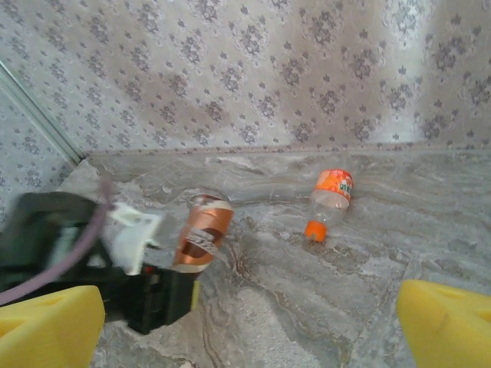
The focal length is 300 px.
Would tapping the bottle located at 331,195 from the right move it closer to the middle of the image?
yes
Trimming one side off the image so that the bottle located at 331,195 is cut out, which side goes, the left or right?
right
